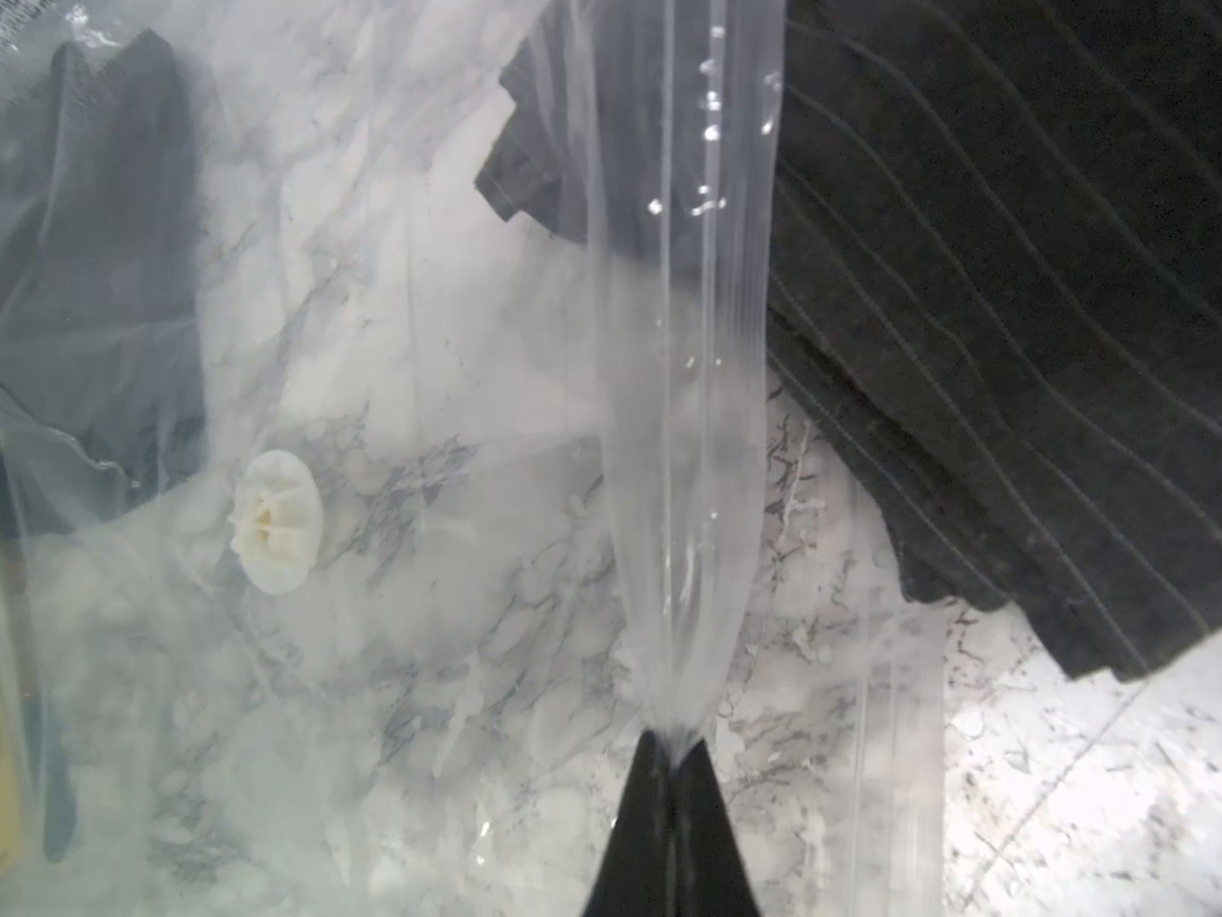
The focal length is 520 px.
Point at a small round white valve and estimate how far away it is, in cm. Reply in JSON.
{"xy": [277, 503], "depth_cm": 21.1}
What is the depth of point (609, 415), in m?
0.159
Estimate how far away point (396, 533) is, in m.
0.191
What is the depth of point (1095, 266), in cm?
8.9
